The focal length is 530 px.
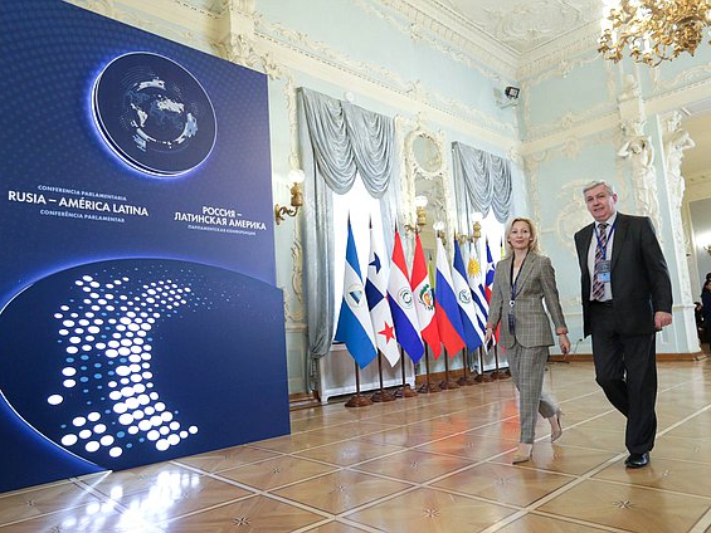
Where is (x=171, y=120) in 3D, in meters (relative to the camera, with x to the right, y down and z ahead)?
(-1.18, -0.94, 3.36)

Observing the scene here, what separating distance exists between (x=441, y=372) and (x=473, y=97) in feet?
14.1

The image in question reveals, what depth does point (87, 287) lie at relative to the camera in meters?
2.85

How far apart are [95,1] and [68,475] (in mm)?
3671

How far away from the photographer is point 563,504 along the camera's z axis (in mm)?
2005

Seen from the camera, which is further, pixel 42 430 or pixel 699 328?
pixel 699 328

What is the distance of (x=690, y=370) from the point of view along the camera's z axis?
6.34 meters

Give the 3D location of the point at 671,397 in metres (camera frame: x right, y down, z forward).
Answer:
(2.60, 1.08, 4.40)

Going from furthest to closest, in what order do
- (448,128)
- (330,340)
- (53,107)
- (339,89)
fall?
(448,128) > (339,89) > (330,340) > (53,107)

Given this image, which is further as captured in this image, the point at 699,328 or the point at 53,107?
the point at 699,328

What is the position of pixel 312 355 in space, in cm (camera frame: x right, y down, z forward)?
(-42, 86, 509)

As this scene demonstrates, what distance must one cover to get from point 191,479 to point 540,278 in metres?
2.03

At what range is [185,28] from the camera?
488cm

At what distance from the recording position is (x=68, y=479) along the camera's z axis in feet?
8.73

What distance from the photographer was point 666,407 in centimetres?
396

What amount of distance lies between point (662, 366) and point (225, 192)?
6.21 metres

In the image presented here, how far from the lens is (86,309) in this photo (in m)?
2.83

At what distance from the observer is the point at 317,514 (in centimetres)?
201

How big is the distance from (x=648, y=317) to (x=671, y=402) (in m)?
2.25

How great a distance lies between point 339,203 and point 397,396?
218 cm

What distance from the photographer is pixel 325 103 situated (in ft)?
18.8

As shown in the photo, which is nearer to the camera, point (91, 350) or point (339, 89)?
point (91, 350)

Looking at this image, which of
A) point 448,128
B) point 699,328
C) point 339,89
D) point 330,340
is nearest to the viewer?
point 330,340
